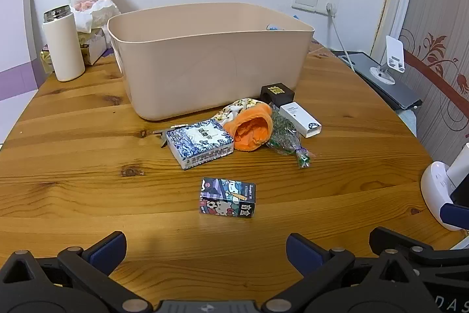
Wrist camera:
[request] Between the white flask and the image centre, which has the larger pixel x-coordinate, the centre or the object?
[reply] The centre
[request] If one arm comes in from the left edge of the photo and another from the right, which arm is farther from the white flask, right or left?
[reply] Right
